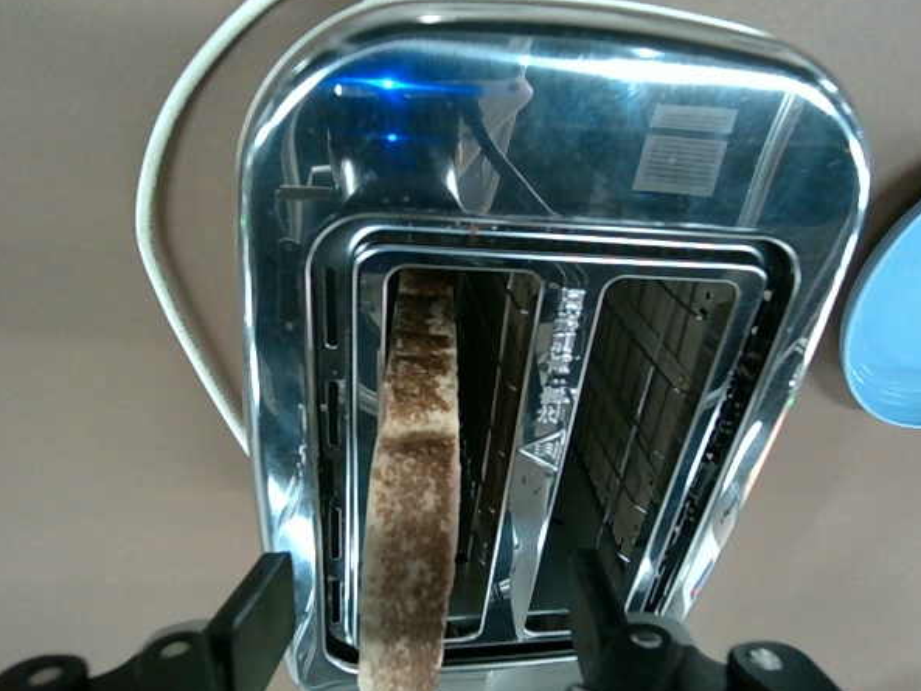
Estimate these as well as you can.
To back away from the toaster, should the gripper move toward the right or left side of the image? left
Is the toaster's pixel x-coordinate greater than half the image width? yes
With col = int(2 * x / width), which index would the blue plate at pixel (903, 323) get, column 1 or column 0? column 1
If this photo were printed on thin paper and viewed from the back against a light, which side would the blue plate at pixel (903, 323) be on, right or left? left
